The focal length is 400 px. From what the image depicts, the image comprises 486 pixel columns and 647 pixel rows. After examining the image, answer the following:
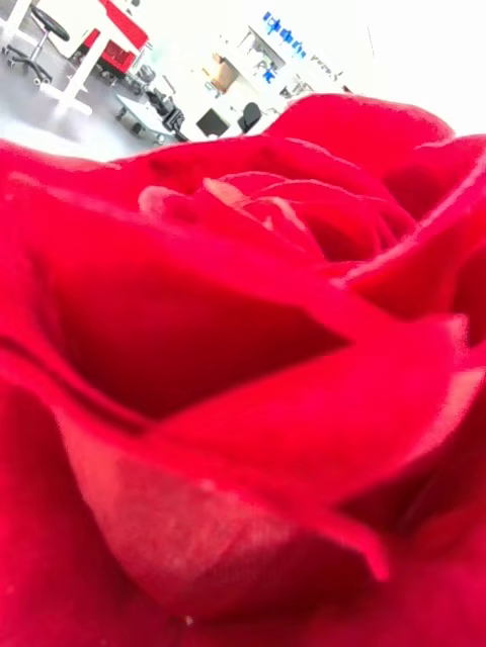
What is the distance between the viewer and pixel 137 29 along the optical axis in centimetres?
459.8

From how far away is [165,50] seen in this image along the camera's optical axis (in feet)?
15.790

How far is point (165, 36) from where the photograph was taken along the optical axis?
482.0cm

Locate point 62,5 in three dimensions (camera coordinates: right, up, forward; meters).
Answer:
(-1.676, 2.998, 3.689)

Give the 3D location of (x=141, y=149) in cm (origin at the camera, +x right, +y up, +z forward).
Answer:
(-108.6, 191.2, 431.0)

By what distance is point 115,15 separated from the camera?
14.805ft

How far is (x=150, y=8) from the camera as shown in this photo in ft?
15.629

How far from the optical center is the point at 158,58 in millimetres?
4853

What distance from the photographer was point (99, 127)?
384.9 centimetres

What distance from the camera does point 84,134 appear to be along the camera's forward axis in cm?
348.0

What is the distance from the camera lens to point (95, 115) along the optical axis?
3991 millimetres
